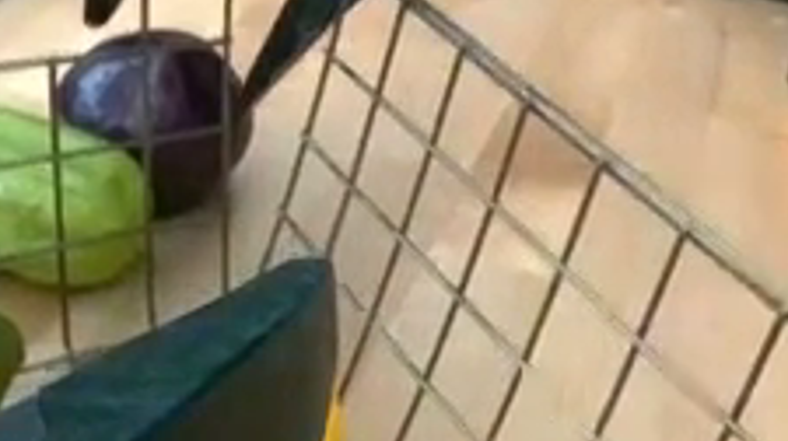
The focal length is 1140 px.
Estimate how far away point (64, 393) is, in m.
0.075
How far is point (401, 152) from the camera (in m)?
0.496
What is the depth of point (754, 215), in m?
0.507
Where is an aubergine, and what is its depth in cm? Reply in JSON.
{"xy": [148, 89], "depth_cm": 39.5}
